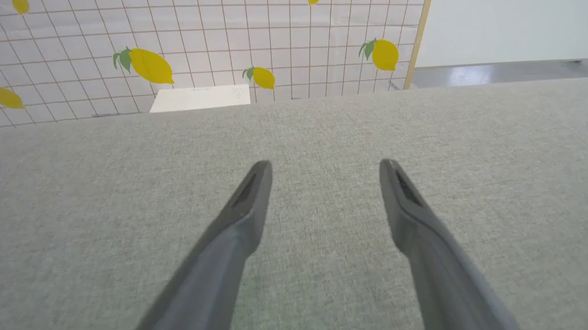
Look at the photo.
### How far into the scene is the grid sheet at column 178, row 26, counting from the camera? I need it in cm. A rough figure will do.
Roughly 61cm from the viewpoint.

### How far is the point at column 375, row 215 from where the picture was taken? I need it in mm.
It's 145mm away.

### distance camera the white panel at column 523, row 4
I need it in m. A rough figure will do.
Estimated at 0.88m.

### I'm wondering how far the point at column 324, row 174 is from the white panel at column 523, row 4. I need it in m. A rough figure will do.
Roughly 1.20m in a straight line.

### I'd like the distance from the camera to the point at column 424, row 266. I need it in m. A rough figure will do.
0.07m.

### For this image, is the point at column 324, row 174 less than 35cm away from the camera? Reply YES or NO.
YES

